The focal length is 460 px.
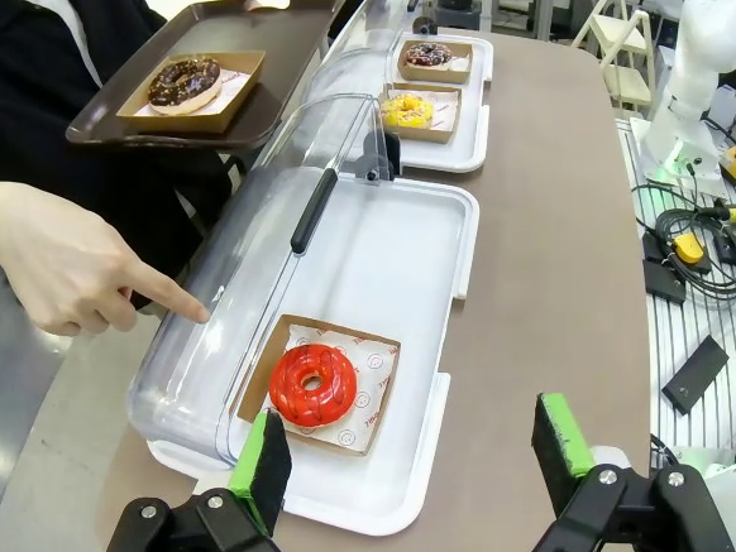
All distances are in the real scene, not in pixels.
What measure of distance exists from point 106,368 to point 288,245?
1.525 metres

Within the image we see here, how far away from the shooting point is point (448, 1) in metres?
2.102

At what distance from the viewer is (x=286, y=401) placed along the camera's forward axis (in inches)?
17.70

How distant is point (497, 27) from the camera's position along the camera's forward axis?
278.7cm

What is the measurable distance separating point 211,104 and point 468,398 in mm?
431

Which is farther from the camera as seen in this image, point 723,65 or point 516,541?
point 723,65

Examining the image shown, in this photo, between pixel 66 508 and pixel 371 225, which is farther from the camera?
pixel 66 508

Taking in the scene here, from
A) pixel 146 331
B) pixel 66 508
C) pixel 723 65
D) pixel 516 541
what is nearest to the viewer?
pixel 516 541

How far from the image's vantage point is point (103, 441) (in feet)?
4.415

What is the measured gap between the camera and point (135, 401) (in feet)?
1.120

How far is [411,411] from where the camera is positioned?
0.468 meters

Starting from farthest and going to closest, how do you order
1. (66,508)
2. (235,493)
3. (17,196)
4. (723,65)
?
(66,508), (723,65), (17,196), (235,493)

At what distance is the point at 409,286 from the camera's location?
1.835ft

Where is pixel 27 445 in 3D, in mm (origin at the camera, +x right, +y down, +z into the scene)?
(-1315, 652, 1330)

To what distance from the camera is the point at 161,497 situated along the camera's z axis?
42.0cm

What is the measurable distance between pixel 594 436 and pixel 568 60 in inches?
32.81

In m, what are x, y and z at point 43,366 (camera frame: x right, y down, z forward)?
(-1.348, 0.377, 1.543)

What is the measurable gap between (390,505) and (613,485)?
0.373 metres

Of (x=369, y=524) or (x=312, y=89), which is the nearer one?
(x=369, y=524)

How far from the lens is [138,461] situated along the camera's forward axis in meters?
0.443

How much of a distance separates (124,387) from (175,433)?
1.398 m

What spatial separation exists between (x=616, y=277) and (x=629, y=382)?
0.501ft

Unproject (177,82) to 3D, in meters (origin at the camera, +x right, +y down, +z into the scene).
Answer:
(-0.224, -0.228, 0.475)
